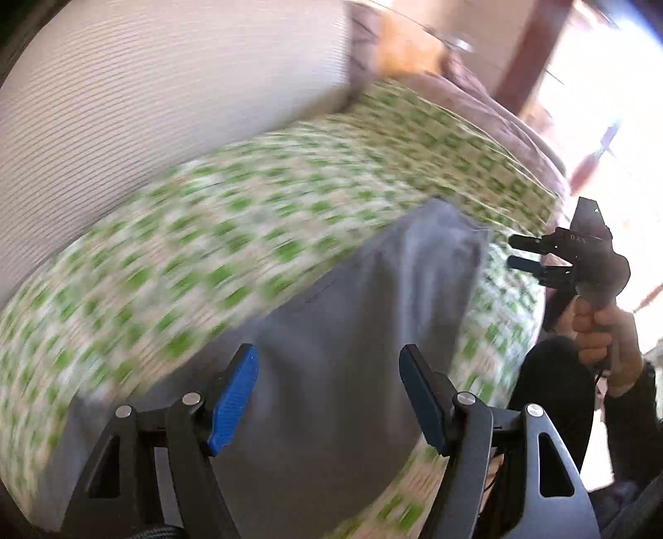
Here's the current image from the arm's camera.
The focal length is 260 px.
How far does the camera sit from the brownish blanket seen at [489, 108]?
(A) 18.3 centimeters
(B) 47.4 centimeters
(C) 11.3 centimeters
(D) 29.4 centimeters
B
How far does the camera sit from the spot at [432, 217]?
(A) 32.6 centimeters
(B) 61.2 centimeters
A
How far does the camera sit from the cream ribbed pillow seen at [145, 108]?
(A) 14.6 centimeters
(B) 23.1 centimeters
B
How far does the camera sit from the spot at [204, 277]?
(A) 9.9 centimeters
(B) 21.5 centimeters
B
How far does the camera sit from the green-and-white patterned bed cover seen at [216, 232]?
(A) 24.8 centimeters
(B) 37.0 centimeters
A
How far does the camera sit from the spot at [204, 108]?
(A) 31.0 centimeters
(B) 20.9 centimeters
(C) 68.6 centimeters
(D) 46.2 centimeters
A
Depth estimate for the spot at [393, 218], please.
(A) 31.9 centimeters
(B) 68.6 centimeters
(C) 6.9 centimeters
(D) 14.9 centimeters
A
